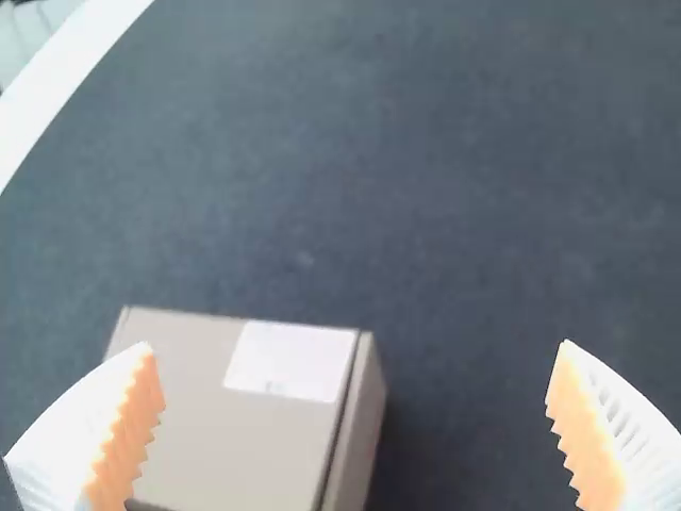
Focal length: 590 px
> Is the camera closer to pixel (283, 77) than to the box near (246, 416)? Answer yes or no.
no
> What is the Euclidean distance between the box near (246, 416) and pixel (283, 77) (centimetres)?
46.2 centimetres
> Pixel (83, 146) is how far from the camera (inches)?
26.7 inches
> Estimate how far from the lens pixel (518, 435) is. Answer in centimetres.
37.3 centimetres
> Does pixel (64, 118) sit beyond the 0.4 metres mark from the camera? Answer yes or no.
yes
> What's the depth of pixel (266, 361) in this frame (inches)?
13.5 inches
